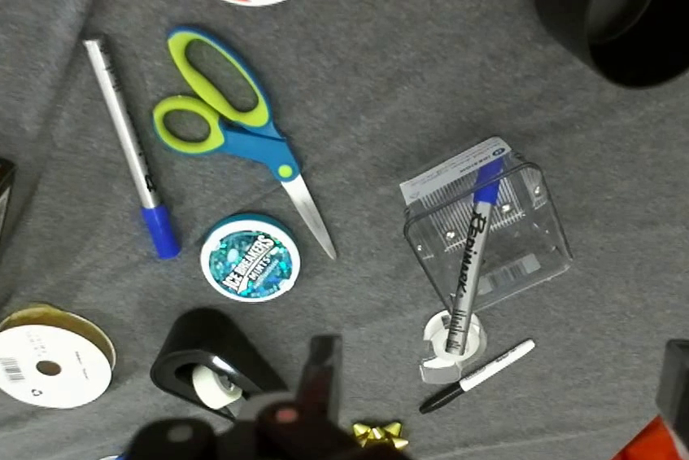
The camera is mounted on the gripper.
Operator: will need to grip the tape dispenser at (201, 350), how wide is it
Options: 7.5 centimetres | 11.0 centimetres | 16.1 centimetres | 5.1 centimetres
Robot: 7.5 centimetres
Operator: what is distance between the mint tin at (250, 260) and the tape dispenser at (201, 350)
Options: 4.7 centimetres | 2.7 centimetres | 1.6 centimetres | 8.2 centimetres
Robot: 8.2 centimetres
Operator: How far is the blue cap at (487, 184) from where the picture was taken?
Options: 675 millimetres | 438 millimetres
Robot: 438 millimetres
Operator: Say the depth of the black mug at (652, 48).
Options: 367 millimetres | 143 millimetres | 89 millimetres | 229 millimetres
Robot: 367 millimetres
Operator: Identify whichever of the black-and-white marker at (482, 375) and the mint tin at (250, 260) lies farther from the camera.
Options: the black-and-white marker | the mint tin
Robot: the black-and-white marker
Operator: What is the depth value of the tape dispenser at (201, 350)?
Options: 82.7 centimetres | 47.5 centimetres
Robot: 47.5 centimetres
